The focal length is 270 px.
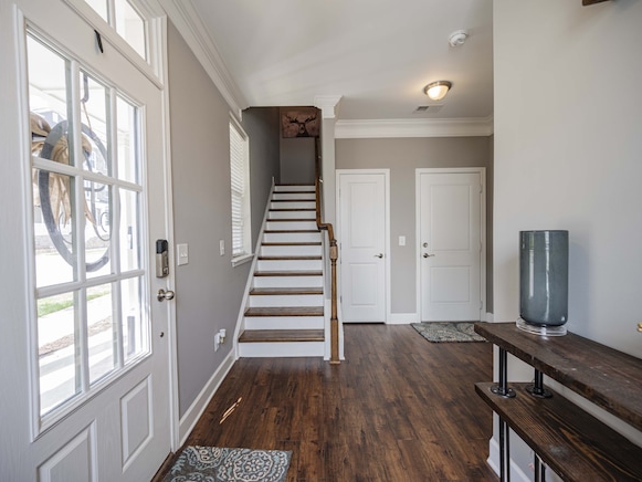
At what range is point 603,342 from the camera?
35.0 inches

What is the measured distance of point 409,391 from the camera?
6.85 feet

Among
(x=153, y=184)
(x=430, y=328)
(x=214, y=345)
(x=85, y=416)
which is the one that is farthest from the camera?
(x=430, y=328)

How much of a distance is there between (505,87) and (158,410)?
2.30 metres

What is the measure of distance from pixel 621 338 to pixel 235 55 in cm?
271

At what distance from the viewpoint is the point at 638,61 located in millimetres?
780

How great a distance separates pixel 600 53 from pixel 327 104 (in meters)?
2.31

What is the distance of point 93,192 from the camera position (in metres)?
1.03

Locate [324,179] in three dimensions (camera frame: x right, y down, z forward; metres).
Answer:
(0.04, -0.67, 2.97)

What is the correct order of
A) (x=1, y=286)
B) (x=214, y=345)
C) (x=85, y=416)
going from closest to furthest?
(x=1, y=286), (x=85, y=416), (x=214, y=345)

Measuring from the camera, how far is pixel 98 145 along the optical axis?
3.50 feet

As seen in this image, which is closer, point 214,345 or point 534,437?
point 534,437

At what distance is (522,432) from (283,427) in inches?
52.5

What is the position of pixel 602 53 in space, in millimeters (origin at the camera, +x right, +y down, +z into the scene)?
(910, -604, 872)

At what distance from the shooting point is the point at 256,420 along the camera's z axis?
5.80 feet

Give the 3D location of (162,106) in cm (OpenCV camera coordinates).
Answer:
(-83, -71, 146)

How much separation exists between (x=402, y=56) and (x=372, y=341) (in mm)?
2773

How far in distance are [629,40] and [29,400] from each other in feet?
6.57

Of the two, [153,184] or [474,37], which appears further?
[474,37]

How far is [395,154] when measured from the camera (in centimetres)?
366

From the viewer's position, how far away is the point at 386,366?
250cm

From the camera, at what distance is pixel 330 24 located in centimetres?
182
